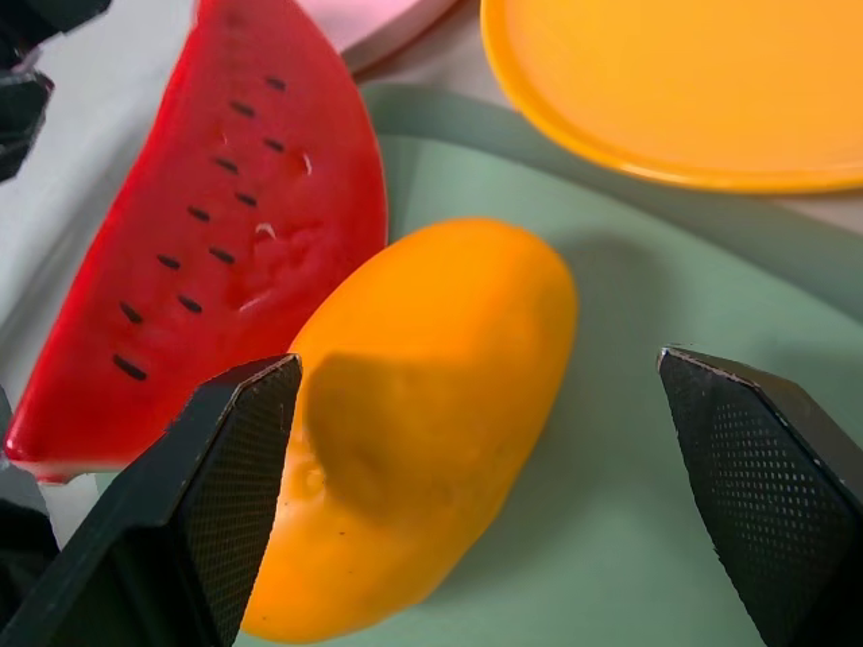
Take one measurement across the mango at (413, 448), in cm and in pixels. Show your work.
Real span: about 8.2 cm
Endpoints: (384, 618), (454, 219)
Span in pixels = sqrt((454 - 384)^2 + (618 - 219)^2) = 405 px
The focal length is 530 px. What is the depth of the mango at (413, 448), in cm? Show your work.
Distance from the camera = focal length * real span / span in pixels = 530 * 8.2 / 405 = 10.7 cm
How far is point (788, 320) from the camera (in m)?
0.123
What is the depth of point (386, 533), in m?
0.096
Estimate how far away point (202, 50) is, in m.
0.146
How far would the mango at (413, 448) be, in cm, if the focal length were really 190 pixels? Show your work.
Distance from the camera = focal length * real span / span in pixels = 190 * 8.2 / 405 = 3.8 cm
